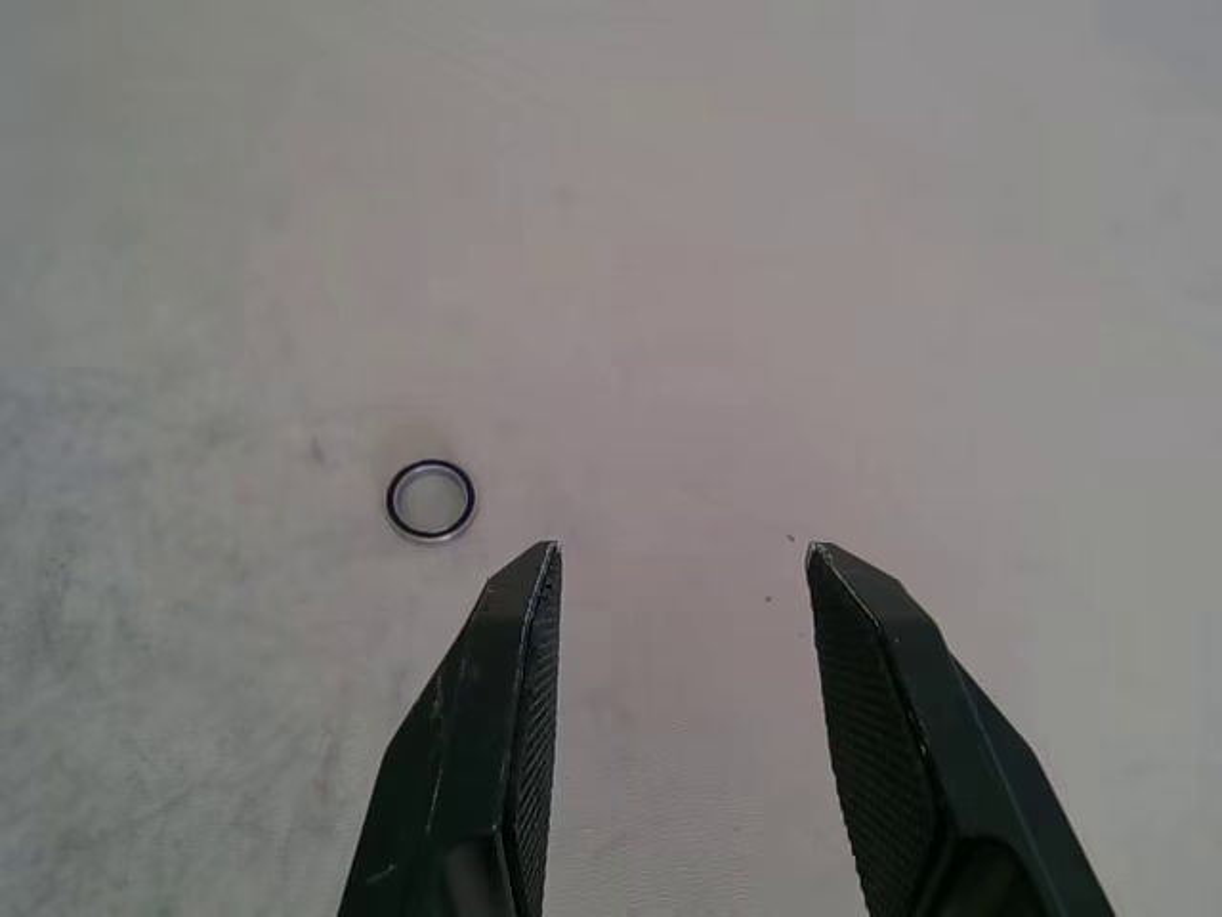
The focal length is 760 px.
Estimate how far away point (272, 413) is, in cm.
17.0
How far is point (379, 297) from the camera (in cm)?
18.8
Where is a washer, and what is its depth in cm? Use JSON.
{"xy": [428, 499], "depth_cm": 16.6}
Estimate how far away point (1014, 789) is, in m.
0.062
